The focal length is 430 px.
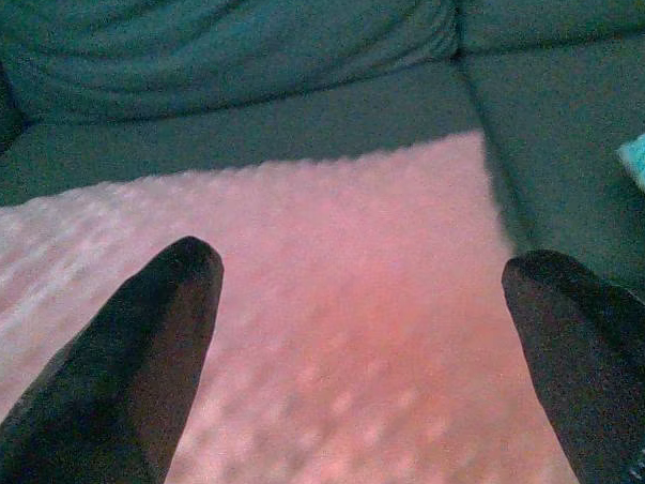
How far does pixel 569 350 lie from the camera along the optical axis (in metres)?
0.07

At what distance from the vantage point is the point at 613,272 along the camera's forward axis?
287 millimetres

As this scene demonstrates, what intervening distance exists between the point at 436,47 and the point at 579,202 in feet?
0.74

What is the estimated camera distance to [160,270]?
0.263 feet

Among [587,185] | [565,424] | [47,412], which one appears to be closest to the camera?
[47,412]

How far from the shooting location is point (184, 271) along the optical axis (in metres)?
0.08

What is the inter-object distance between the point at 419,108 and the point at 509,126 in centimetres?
8.0

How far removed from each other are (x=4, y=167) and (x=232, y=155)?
0.23m

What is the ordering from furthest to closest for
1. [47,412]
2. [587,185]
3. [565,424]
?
[587,185], [565,424], [47,412]

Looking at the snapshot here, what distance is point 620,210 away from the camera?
0.31 m

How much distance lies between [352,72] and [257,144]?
0.428ft

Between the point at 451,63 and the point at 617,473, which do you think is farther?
the point at 451,63

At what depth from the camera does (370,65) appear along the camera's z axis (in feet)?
1.43

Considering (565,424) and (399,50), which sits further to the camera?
(399,50)

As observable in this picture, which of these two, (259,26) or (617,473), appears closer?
(617,473)

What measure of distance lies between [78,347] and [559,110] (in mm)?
419

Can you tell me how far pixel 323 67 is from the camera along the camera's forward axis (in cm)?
42.6

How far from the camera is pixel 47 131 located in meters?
0.45

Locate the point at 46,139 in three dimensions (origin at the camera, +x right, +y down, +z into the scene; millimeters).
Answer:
(-278, -103, 437)

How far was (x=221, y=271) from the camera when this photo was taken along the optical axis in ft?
0.35

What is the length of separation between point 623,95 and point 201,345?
431 mm

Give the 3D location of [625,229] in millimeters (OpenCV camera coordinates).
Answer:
(214, -9, 300)

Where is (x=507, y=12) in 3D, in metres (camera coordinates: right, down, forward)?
(0.188, -0.233, 0.434)
